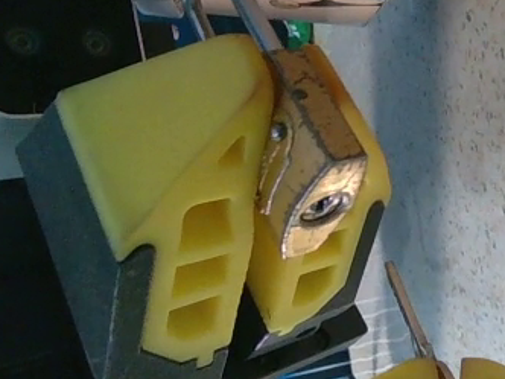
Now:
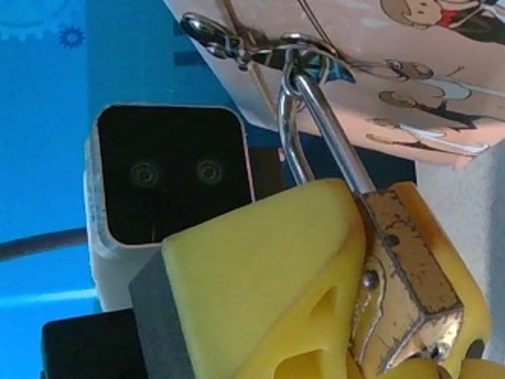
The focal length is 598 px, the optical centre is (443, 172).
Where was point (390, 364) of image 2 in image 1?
moved
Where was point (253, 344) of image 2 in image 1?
moved
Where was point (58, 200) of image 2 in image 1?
out of view
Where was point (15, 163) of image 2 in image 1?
out of view
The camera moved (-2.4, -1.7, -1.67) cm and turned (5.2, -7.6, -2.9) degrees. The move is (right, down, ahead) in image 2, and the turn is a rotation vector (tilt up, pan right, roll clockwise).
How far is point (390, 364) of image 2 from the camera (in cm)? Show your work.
Same point in image 1: it moved, so can't triangulate
Depth by eye ≈ 9.5 cm
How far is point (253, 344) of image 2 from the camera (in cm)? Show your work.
Same point in image 1: it moved, so can't triangulate
Depth by eye ≈ 9.4 cm
